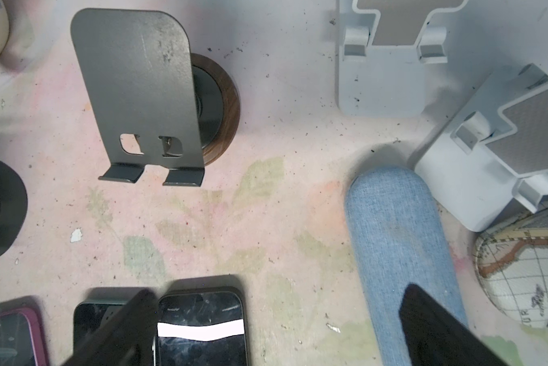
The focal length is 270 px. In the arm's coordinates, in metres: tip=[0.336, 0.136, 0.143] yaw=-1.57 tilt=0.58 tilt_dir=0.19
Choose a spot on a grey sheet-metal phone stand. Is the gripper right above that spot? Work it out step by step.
Grey sheet-metal phone stand: at (131, 46)
Where the gripper would land: (290, 228)
Gap right in the picture ≈ -0.082 m
Gap up in the picture ≈ 0.106 m
Picture right, in the arm's axes = (cos(yaw), sin(yaw)) = (cos(-1.57), sin(-1.57)) = (0.001, -1.000)
Picture up, in the arm's axes = (-sin(yaw), cos(yaw)) = (1.000, 0.001)
Move = gap right × picture right + gap up × picture up = -0.082 × (0.001, -1.000) + 0.106 × (1.000, 0.001) = (0.106, 0.082) m
Target = tip + move = (0.336, 0.136) + (0.106, 0.082) = (0.442, 0.218) m
Distance to move = √(0.106² + 0.082²) = 0.134 m
Lined up (within 0.02 m)? 0.134 ≥ 0.02, so no
